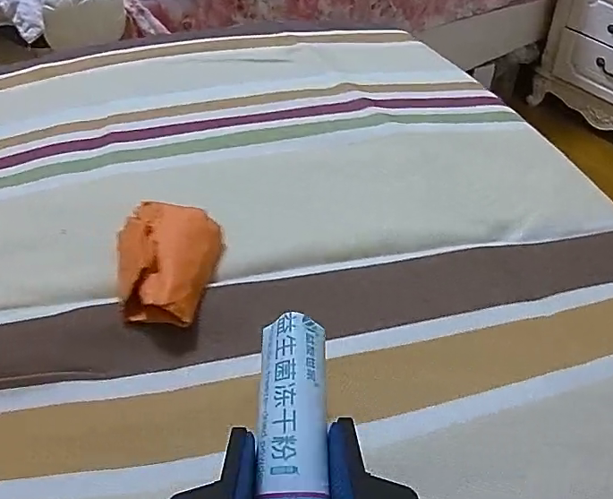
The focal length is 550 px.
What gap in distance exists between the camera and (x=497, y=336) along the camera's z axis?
175 mm

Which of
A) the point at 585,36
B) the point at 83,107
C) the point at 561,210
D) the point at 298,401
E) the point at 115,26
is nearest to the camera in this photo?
the point at 298,401

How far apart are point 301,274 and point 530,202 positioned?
0.12 m

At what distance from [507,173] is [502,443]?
14.6 cm

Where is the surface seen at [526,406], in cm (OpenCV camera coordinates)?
(6.8, 4.7, 15.4)

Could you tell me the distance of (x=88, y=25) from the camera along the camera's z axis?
0.51 metres

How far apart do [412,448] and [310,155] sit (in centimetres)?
14.8

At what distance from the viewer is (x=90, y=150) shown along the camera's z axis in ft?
0.82

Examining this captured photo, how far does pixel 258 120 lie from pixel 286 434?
19.7 centimetres

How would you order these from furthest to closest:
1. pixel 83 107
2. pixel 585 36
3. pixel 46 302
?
pixel 585 36, pixel 83 107, pixel 46 302

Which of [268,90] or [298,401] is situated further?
[268,90]

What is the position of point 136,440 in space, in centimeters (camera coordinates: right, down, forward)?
(-4.7, 5.2, 14.0)

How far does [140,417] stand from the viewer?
0.477 feet

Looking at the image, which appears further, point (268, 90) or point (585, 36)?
point (585, 36)

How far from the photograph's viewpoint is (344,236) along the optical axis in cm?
20.9

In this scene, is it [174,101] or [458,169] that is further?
[174,101]

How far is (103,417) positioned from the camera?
5.68 inches

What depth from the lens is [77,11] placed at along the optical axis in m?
0.49

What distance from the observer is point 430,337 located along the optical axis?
17.4 cm

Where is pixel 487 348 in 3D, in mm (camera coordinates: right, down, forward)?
(59, 31, 171)

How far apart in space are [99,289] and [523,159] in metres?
0.21

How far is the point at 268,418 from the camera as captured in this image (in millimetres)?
114

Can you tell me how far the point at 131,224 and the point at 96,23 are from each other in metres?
0.43
